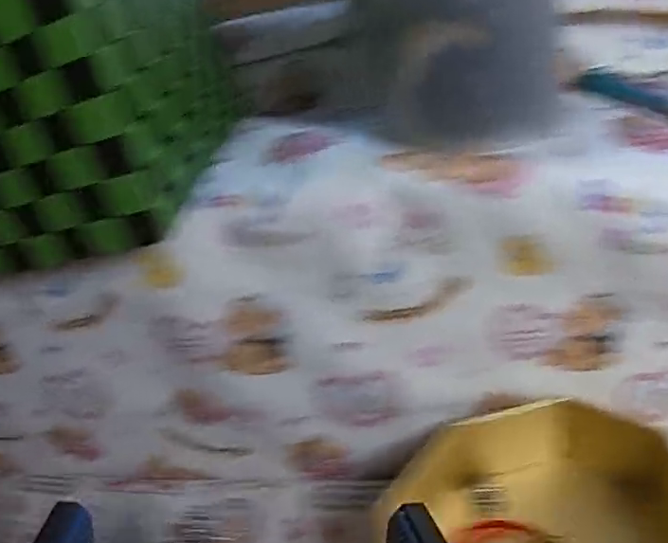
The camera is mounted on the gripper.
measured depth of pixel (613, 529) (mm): 203
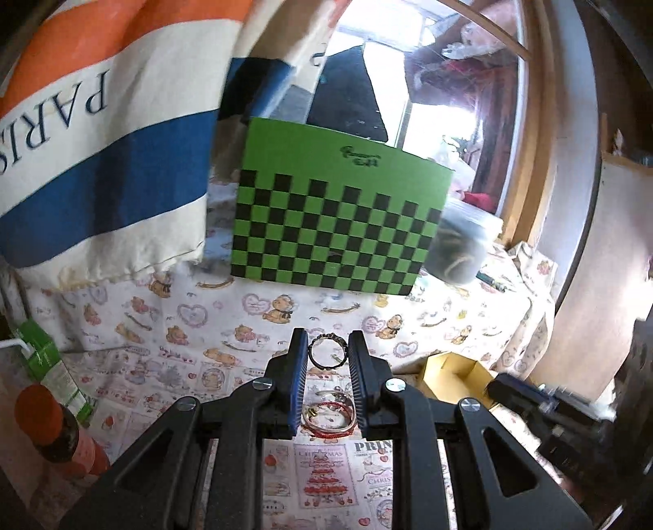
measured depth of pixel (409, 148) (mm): 1470
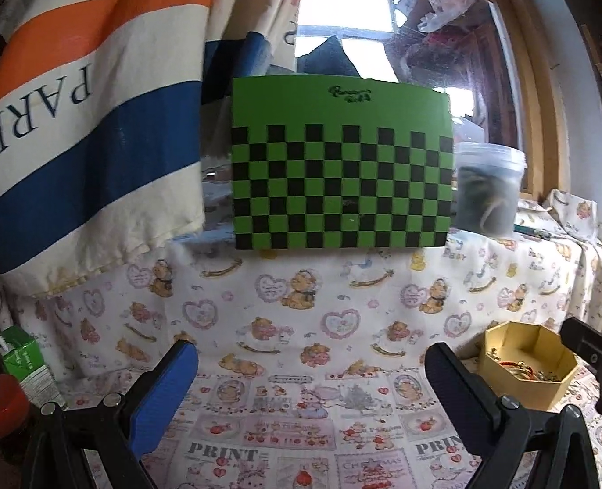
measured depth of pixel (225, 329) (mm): 238
